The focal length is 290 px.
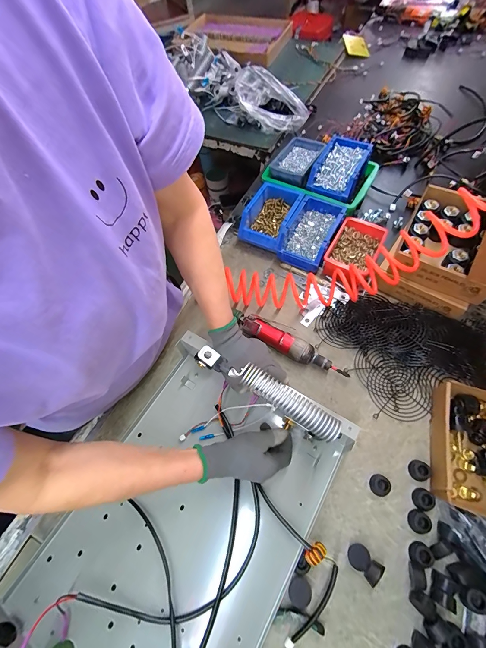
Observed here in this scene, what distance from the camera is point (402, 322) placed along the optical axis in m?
0.56

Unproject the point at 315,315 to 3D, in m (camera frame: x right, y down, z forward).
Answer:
(0.153, -0.019, 0.611)

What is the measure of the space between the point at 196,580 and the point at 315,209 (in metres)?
0.73

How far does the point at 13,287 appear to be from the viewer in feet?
0.65

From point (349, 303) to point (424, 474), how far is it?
1.058 feet

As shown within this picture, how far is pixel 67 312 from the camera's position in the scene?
245 millimetres

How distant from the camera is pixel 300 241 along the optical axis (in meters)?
0.67

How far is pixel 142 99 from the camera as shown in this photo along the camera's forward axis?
0.800 feet

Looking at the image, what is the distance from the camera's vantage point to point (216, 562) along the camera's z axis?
0.42 m

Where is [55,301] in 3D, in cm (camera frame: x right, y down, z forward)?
(-14.9, -1.8, 23.1)

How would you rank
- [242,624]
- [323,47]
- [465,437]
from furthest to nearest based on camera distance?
[323,47], [465,437], [242,624]

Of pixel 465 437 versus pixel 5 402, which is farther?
pixel 465 437

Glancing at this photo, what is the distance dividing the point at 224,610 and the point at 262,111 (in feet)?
3.62

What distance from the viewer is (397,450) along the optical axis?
48.6cm

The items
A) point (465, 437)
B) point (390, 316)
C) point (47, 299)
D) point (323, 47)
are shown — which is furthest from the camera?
point (323, 47)

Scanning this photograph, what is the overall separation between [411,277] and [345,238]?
173 mm

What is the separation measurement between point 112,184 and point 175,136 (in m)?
0.09

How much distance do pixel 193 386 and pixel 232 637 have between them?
342 millimetres

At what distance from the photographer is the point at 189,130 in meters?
0.29

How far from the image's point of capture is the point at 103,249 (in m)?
0.26

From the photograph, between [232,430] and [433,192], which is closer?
[232,430]

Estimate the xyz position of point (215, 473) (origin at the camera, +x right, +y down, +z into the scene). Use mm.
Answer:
(-38, 207, 403)

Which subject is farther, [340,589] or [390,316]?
[390,316]
